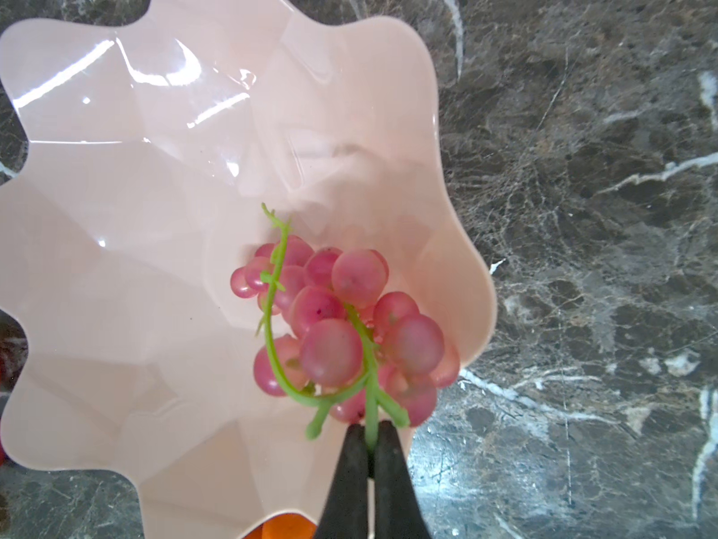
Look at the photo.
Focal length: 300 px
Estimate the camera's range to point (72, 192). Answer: Close to 17.3 cm.
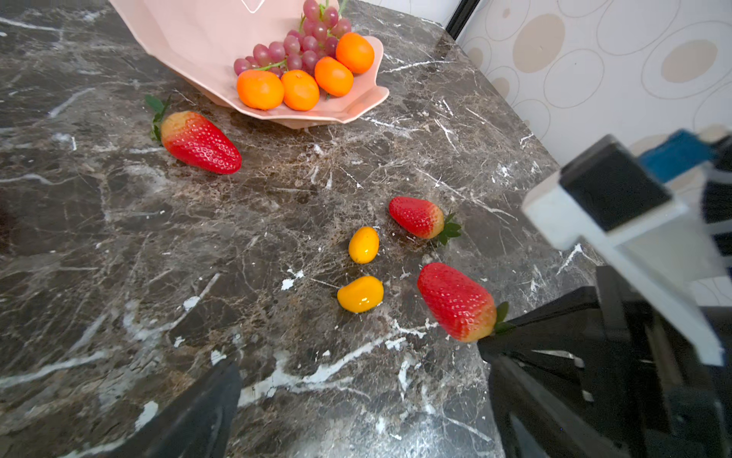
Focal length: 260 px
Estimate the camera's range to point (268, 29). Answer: Close to 31.8 cm.
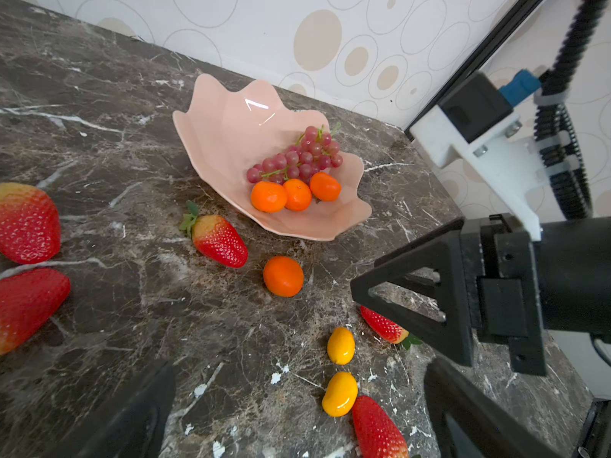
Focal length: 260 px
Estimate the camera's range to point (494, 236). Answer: Close to 13.9 cm.
